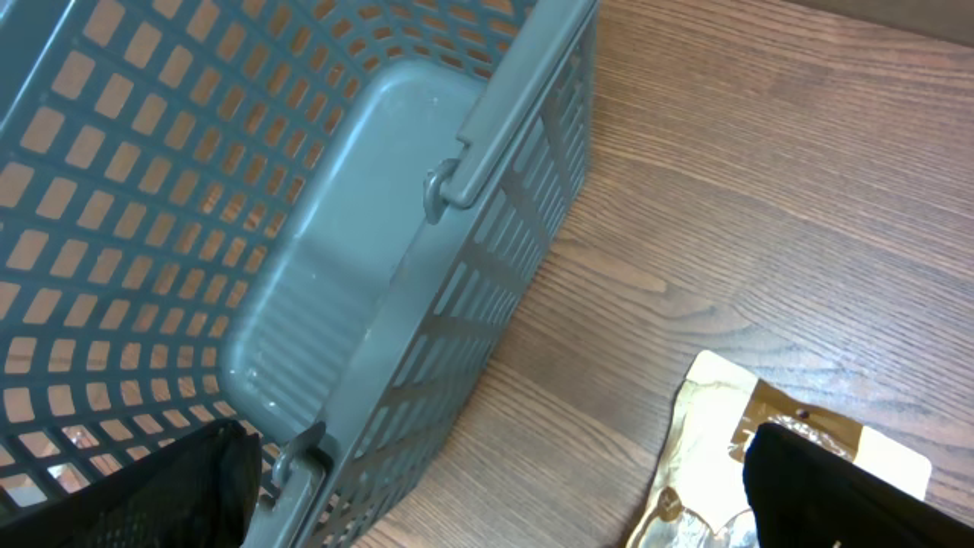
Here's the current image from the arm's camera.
jaw tips to the gray plastic basket at (292, 165) forward along the gripper's pointing direction - 36.3 cm
fingertip-to-gray plastic basket at (292, 165) lateral offset - Left: 17.4 cm
